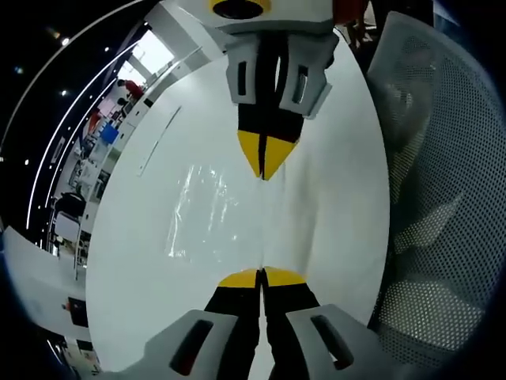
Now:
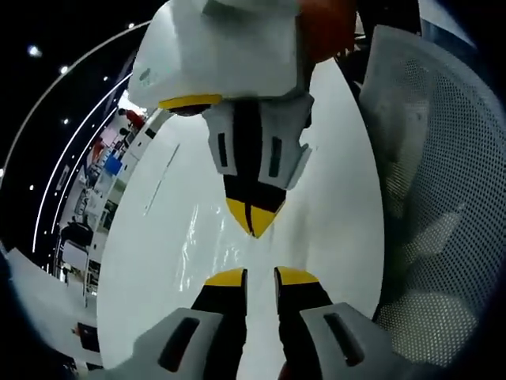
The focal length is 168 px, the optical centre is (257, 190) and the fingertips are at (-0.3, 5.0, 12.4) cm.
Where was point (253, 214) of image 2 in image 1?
[267, 149]
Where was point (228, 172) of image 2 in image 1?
[245, 101]
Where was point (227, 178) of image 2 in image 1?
[243, 107]
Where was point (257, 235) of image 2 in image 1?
[267, 177]
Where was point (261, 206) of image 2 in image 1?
[279, 136]
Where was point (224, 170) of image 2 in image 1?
[241, 99]
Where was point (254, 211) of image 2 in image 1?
[269, 144]
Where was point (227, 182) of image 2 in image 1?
[242, 112]
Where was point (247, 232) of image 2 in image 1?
[257, 173]
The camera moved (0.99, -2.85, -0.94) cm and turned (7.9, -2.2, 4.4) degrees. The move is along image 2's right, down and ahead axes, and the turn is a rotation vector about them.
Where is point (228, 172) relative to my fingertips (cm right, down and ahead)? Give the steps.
Same point in image 1: (245, 101)
Lens distortion: too large to triangulate
Estimated depth ≈ 13.1 cm
Right of the camera = (x - centre x) * depth / focal length = (228 - 257) * 13.1 / 168 = -2.3 cm
Down from the camera = (y - centre y) * depth / focal length = (172 - 190) * 13.1 / 168 = -1.4 cm
Offset = (right, down, depth) - fingertips = (-2.3, -1.4, 13.1) - (-0.3, 5.0, 12.4) = (-2.0, -6.4, 0.7) cm
If I closed now, would that point be between the fingertips? no
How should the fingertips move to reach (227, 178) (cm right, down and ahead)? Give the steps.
Same point in image 1: (243, 107)
Lens distortion: too large to triangulate
Estimated depth ≈ 13.4 cm
Right of the camera = (x - centre x) * depth / focal length = (227 - 257) * 13.4 / 168 = -2.4 cm
Down from the camera = (y - centre y) * depth / focal length = (178 - 190) * 13.4 / 168 = -1.0 cm
Offset = (right, down, depth) - fingertips = (-2.4, -1.0, 13.4) - (-0.3, 5.0, 12.4) = (-2.1, -6.0, 1.0) cm
If I closed now, would that point be between the fingertips? no
